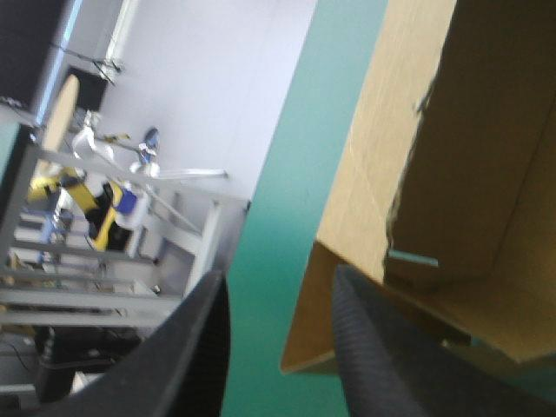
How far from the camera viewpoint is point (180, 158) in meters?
3.776

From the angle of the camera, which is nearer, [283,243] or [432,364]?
[432,364]

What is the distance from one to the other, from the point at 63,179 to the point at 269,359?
414.7cm

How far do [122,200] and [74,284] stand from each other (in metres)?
0.897

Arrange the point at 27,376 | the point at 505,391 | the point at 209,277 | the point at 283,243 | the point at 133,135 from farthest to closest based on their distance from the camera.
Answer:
the point at 133,135, the point at 27,376, the point at 283,243, the point at 209,277, the point at 505,391

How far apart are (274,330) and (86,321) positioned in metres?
2.044

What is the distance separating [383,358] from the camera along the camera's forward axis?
0.074 metres

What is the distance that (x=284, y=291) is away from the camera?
2.010 ft

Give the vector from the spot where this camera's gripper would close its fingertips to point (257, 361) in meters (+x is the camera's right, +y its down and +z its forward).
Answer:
(-0.026, 0.219, 0.498)

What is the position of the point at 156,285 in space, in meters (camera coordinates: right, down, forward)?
(-0.953, 0.796, 3.490)

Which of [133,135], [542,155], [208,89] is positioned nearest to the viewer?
[542,155]

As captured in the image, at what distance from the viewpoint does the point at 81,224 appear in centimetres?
491.9

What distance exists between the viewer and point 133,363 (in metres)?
0.075

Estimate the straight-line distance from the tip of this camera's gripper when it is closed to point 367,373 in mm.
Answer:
41

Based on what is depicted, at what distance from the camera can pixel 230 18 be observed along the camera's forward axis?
12.168 ft

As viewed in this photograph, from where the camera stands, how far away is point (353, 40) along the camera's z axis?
650 millimetres

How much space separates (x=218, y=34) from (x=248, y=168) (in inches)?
62.85

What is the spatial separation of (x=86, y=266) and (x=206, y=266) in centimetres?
198.9

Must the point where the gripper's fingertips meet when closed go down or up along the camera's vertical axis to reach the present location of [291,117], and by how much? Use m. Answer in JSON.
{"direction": "up", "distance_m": 0.150}

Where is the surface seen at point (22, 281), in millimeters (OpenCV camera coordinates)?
(-1867, 696, 3212)

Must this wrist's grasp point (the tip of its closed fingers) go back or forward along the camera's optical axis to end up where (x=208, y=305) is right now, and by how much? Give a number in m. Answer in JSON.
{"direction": "back", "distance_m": 0.025}

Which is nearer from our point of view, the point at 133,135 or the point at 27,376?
the point at 27,376

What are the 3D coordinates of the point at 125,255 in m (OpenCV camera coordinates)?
(-1.246, 0.575, 3.606)

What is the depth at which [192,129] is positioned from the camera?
372.5cm

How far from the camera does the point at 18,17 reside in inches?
205.20

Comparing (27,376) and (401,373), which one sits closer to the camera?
(401,373)

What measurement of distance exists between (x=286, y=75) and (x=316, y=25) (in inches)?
82.02
